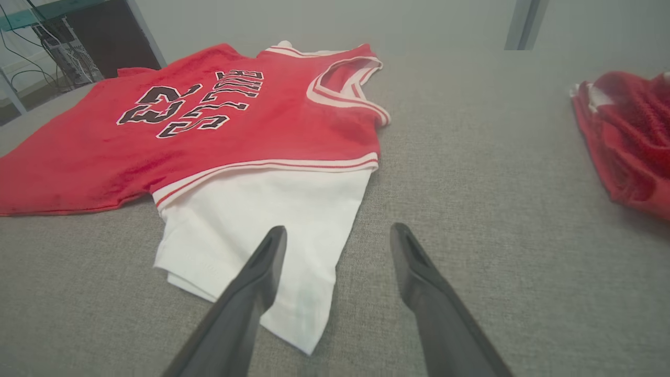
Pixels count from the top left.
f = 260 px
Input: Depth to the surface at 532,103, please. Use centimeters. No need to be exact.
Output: 22cm
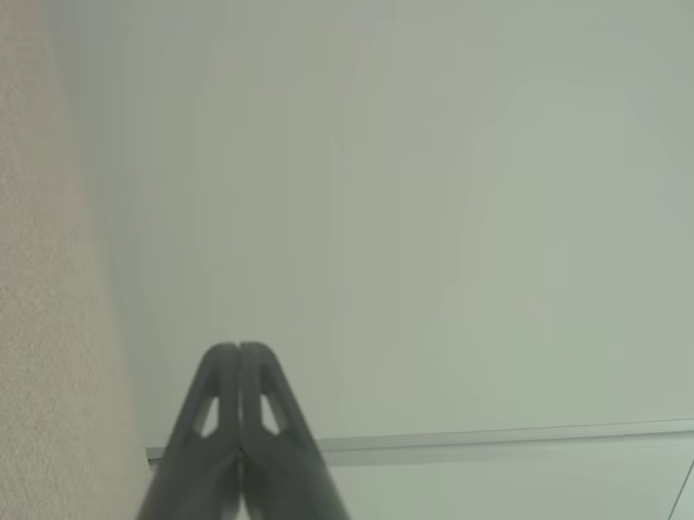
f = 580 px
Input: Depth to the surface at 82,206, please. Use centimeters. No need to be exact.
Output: 41cm
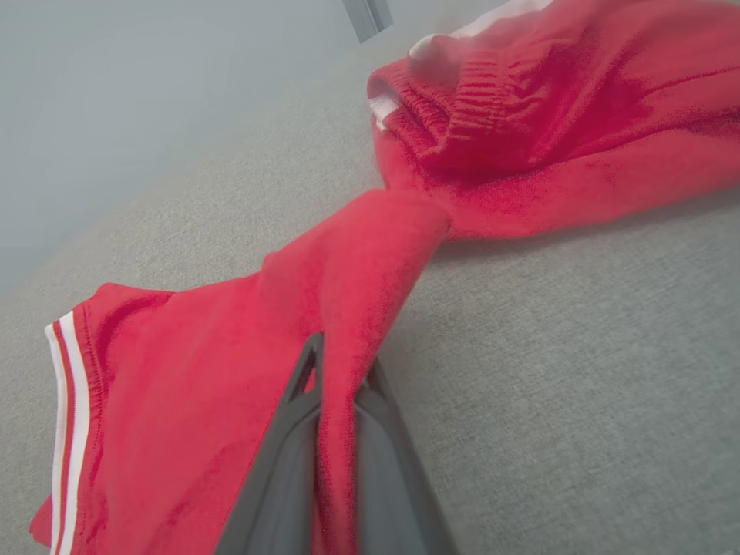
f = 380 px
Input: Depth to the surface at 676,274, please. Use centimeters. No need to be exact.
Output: 13cm
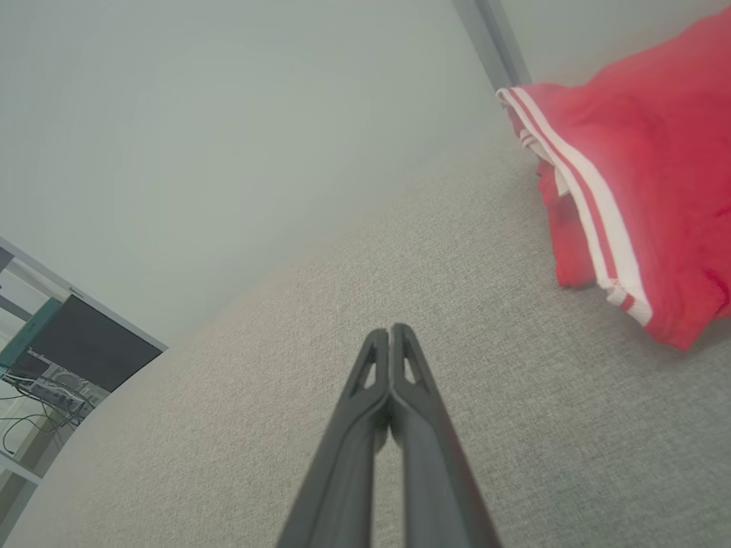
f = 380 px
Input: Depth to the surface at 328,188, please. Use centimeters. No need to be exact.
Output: 76cm
